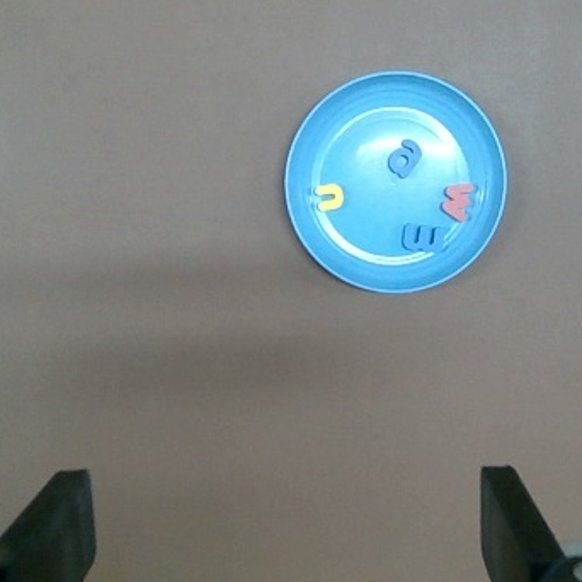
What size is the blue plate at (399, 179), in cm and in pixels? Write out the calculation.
Physical size: about 19.8 cm
Opposite edges: (317, 261), (473, 104)
Size in pixels = sqrt((473 - 317)^2 + (261 - 104)^2) = 221 px
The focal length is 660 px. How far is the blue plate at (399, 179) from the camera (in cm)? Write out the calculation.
Depth = focal length * physical size / size in pixels = 660 * 19.8 / 221 = 59.1 cm
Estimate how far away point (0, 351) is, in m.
0.638
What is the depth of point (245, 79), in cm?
60.6
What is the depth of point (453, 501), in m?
0.639
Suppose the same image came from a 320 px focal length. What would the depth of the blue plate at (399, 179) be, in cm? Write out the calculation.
Depth = focal length * physical size / size in pixels = 320 * 19.8 / 221 = 28.7 cm
